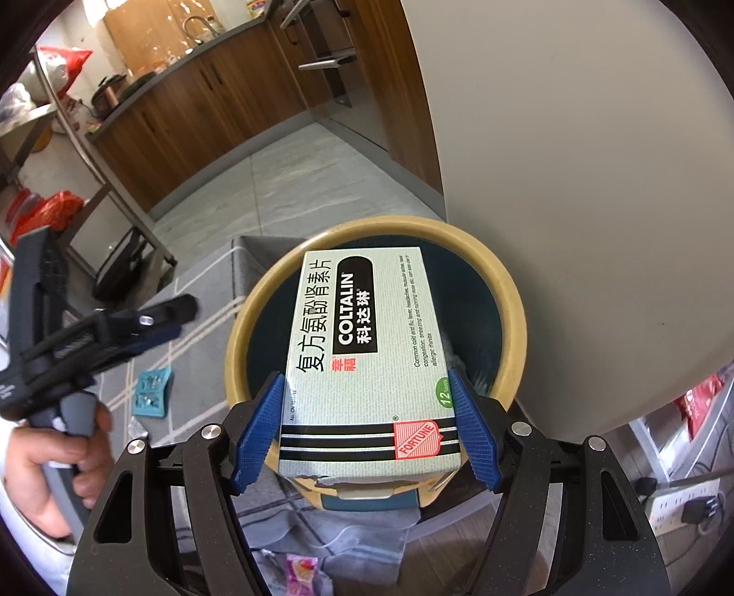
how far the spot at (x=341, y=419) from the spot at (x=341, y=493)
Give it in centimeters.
3.1 centimeters
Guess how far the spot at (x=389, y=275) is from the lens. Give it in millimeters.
148 millimeters
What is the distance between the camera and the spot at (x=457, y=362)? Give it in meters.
0.361 meters
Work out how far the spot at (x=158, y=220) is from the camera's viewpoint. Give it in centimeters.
139.4 centimeters
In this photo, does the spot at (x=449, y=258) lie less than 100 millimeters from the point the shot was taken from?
no
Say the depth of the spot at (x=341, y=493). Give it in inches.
3.6 inches
